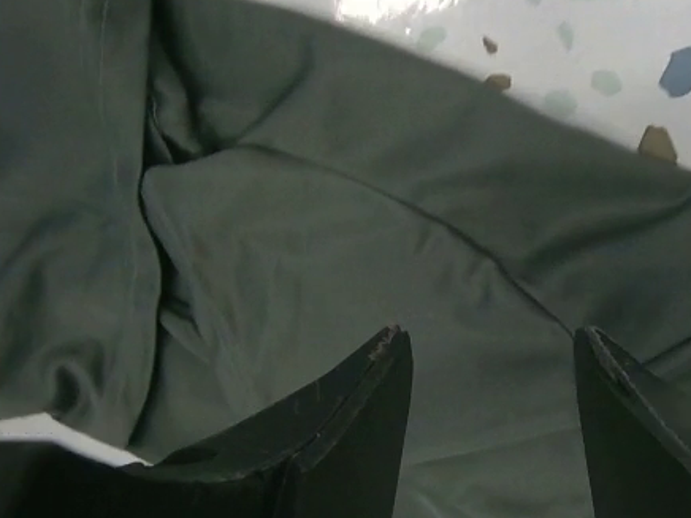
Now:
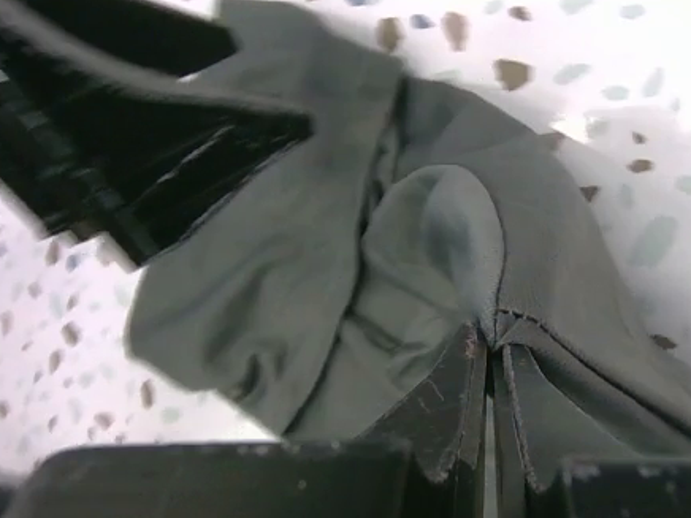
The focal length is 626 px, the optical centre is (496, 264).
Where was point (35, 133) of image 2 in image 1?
out of view
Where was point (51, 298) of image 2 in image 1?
out of view
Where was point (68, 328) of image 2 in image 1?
out of view
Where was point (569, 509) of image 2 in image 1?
on the gripper
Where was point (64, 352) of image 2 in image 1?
out of view
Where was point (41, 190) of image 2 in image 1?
moved
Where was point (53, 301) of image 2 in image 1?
out of view
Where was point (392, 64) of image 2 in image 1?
out of view
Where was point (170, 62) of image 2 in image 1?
out of view
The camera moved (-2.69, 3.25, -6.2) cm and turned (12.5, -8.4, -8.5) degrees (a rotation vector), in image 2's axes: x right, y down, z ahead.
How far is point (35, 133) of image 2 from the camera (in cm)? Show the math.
Match in image 1: out of view, so can't triangulate
Depth ≈ 18.2 cm
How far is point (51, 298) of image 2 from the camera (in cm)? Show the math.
Match in image 1: out of view, so can't triangulate
Depth ≈ 49.4 cm
